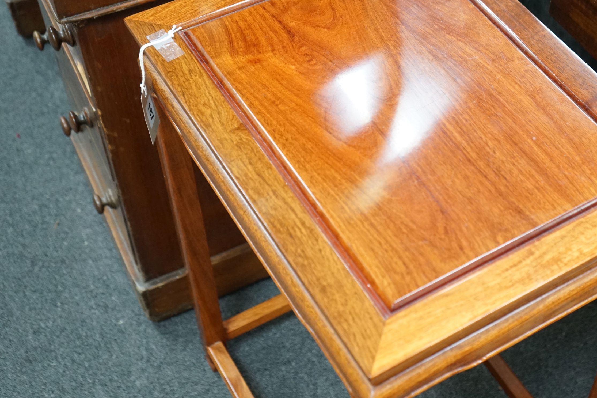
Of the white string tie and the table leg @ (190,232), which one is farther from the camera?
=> The table leg
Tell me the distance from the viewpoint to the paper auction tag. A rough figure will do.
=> Approx. 108 cm
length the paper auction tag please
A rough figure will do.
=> Approx. 5 cm
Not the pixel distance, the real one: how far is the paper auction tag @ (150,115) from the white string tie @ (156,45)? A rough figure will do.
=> Approx. 7 cm
